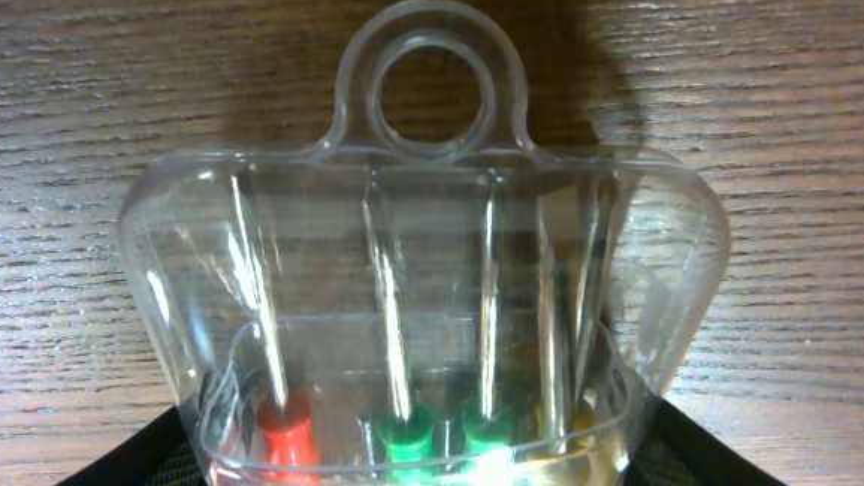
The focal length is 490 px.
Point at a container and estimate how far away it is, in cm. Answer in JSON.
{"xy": [422, 304], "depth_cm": 8.0}
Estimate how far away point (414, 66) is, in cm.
6.3
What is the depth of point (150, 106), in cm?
6.7
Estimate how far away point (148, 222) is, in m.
0.075
